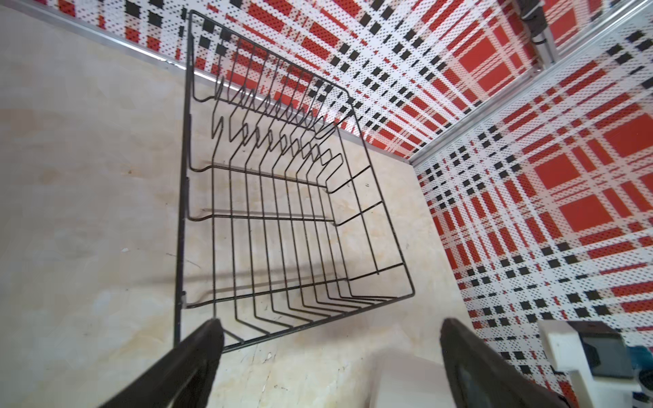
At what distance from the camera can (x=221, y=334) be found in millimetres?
97

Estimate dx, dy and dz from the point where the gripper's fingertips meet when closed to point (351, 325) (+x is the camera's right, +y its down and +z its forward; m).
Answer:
(0.037, 0.159, 0.324)

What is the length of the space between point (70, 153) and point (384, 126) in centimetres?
71.4

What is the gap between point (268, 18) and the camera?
44.2 centimetres

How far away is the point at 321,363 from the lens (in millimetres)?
357

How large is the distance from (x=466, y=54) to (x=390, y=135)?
0.952 feet

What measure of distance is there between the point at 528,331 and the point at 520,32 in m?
0.71

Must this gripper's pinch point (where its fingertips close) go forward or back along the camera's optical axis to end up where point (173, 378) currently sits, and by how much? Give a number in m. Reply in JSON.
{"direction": "back", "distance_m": 0.026}

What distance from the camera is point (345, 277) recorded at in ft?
1.50

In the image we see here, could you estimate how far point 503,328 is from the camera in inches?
25.90

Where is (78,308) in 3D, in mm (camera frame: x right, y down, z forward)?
(-259, 102, 235)

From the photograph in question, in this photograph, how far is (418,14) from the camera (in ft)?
1.57

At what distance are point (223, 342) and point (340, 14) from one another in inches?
21.42

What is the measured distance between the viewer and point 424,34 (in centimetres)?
51.8

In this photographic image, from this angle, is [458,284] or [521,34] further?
[458,284]

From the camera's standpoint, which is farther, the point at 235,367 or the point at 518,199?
the point at 518,199

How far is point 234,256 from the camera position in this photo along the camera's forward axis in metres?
0.34

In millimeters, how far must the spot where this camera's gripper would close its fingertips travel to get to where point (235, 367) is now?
273

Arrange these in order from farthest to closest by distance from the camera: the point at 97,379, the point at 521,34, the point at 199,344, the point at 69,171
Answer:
the point at 521,34, the point at 69,171, the point at 97,379, the point at 199,344

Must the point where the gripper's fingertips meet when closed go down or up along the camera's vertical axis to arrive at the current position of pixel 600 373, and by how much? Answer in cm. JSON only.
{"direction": "down", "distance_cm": 7.2}

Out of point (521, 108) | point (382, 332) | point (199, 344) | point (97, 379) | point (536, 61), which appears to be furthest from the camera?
point (521, 108)

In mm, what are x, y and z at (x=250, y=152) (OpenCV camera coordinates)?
(-158, -90, 446)

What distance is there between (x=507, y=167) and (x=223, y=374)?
83.4 centimetres

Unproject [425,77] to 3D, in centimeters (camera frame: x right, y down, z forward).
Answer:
(25.5, -31.5, 62.1)

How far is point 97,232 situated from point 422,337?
0.59m

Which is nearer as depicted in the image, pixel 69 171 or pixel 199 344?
pixel 199 344

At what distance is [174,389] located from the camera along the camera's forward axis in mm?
68
